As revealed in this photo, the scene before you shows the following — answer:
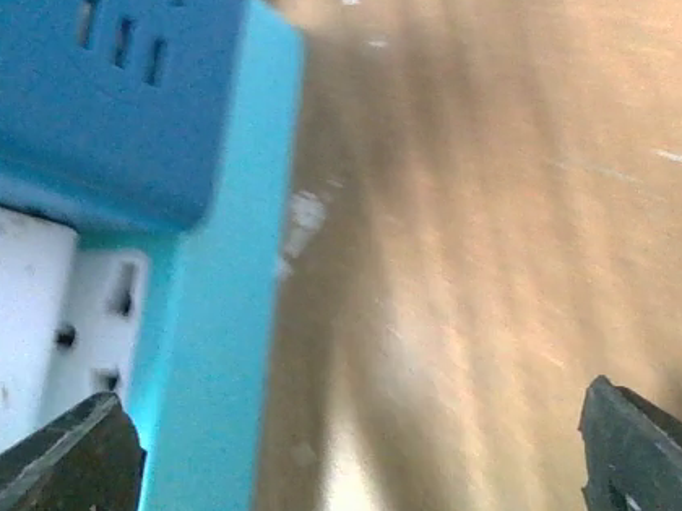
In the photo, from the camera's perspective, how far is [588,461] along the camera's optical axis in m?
0.095

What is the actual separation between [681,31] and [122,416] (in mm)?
114

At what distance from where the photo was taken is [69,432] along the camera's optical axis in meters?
0.080

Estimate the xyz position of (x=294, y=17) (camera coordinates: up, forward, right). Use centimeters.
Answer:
(5.9, 15.4, -1.1)

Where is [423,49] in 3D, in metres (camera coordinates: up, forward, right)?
(0.045, 0.135, 0.018)

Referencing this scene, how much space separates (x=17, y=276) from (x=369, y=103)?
0.255ft

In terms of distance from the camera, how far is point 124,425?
0.090m

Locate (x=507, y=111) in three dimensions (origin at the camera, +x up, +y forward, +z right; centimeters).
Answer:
(2.9, 12.4, 3.3)

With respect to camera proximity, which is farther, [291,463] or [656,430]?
[291,463]

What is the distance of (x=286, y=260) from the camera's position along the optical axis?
0.460ft

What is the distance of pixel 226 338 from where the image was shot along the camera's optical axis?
0.126 metres

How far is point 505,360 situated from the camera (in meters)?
0.115

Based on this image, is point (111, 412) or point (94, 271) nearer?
point (111, 412)

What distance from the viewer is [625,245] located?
0.358 ft

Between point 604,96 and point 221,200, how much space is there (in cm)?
7.6

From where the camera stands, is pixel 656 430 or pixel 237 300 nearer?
pixel 656 430

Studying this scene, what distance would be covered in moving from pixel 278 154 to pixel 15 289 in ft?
0.200

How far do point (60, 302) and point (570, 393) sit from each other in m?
0.089

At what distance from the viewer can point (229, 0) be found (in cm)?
11.6

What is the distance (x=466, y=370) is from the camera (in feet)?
0.386

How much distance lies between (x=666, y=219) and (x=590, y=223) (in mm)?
12

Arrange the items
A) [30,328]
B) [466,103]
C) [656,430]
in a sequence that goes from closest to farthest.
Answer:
1. [656,430]
2. [30,328]
3. [466,103]

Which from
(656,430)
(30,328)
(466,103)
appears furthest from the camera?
(466,103)
